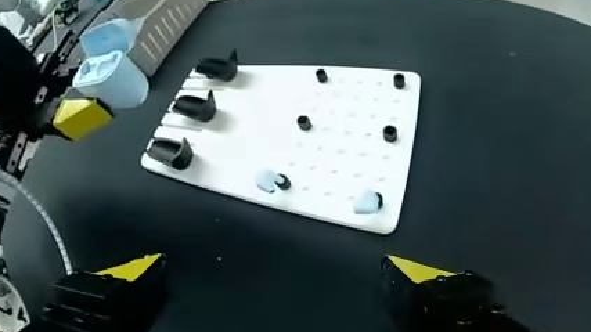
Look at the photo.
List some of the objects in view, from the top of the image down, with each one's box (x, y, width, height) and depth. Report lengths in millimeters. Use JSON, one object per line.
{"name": "black plastic hook", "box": [195, 50, 43, 32], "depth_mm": 338}
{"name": "white pegboard", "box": [141, 66, 280, 168], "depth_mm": 253}
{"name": "black plastic hook", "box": [172, 91, 44, 32], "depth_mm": 308}
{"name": "black plastic hook", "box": [147, 138, 47, 32], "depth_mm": 270}
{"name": "light blue plastic part", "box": [256, 170, 22, 24], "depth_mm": 223}
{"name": "light blue plastic part", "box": [354, 191, 28, 23], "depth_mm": 185}

